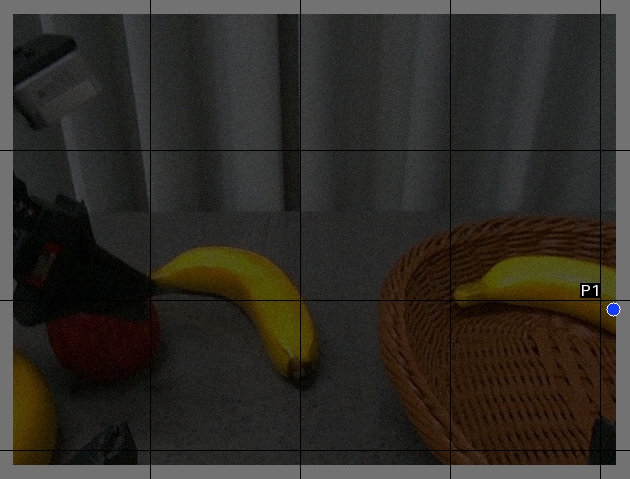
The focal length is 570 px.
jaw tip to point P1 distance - 338 millimeters
